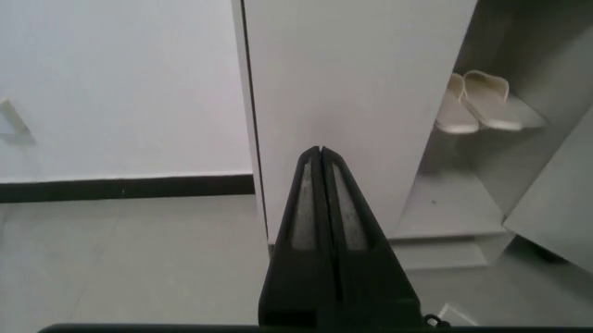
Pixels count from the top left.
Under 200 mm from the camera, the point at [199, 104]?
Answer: No.
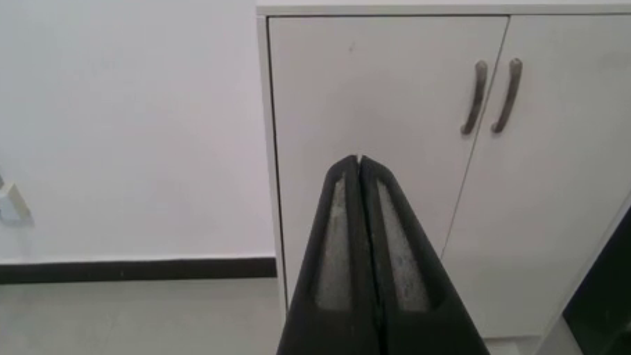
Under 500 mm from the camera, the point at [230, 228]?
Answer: No.
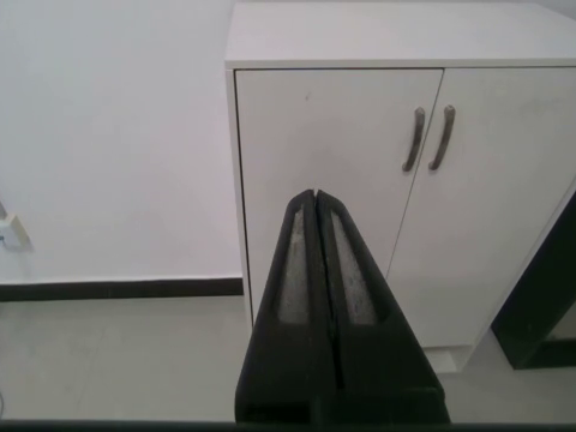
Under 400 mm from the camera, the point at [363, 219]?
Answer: No.
